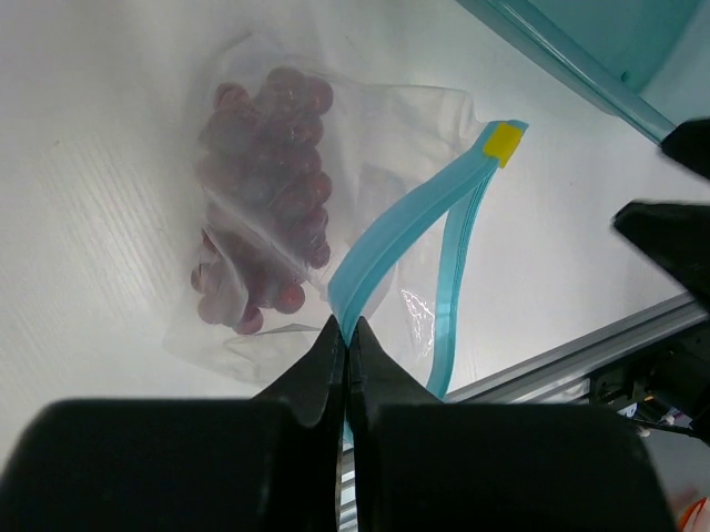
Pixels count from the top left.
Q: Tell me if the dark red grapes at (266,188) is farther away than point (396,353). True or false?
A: False
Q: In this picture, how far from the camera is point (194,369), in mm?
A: About 326 millimeters
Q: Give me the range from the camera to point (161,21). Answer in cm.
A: About 24.3 centimeters
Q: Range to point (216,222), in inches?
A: About 11.1 inches
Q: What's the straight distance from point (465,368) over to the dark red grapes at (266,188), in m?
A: About 0.259 meters
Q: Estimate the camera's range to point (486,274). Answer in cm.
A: About 38.4 centimeters
